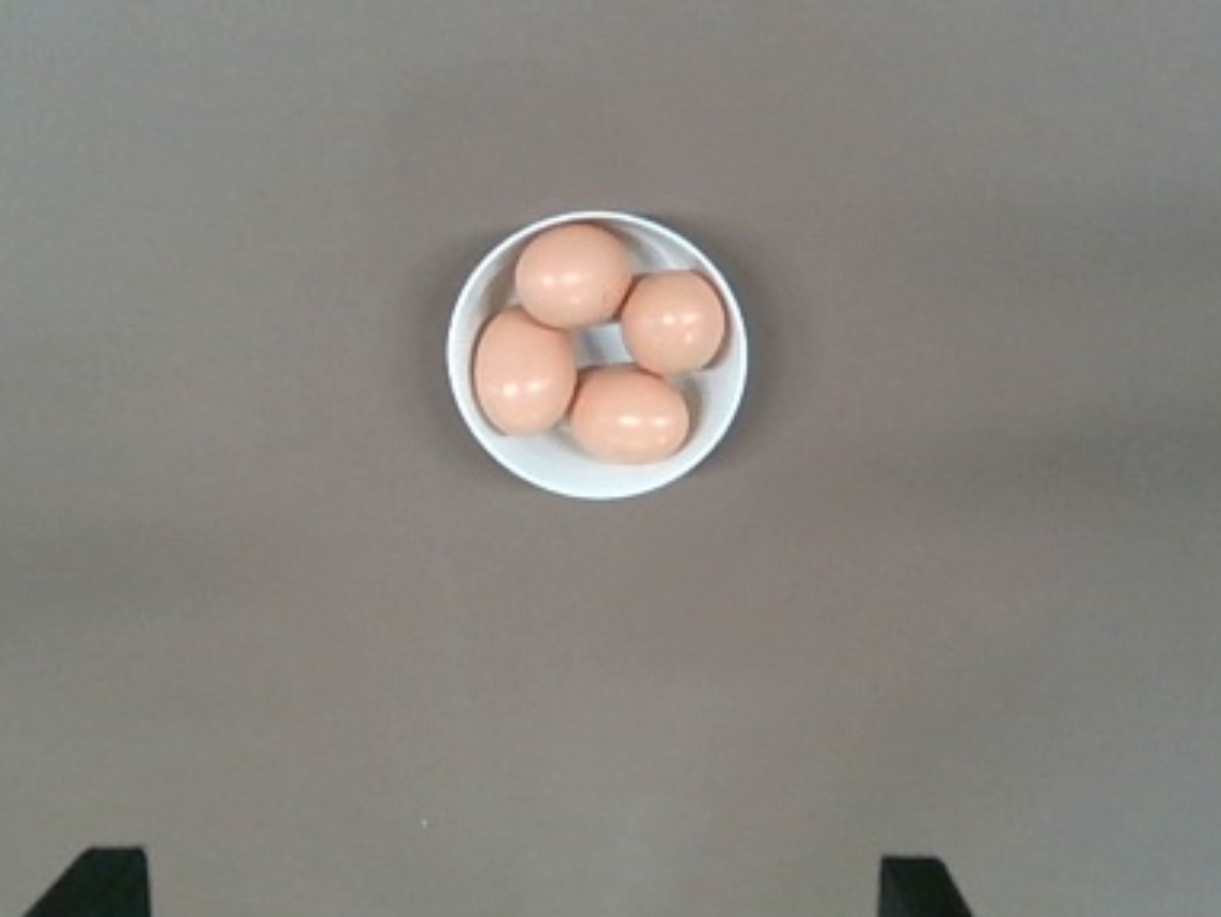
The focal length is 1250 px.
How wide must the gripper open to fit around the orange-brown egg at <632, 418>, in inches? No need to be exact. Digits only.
2
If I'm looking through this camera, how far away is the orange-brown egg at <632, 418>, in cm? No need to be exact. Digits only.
50
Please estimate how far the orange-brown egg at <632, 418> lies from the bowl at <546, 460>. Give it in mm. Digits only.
44
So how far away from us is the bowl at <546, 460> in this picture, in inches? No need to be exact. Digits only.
20
